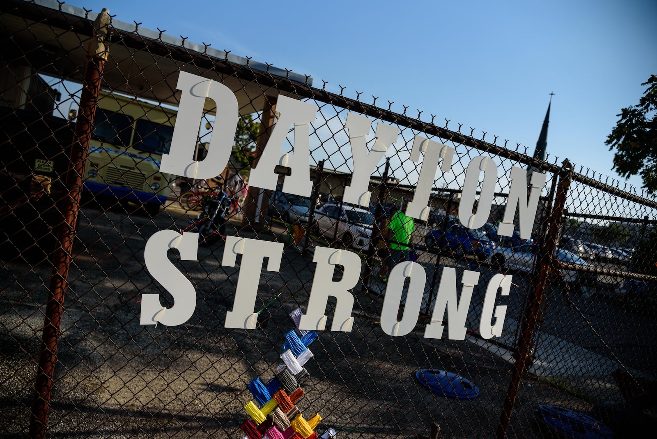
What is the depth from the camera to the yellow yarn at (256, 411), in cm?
204.7
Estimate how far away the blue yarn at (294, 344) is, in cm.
210.9
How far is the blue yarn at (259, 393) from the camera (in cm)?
207.8
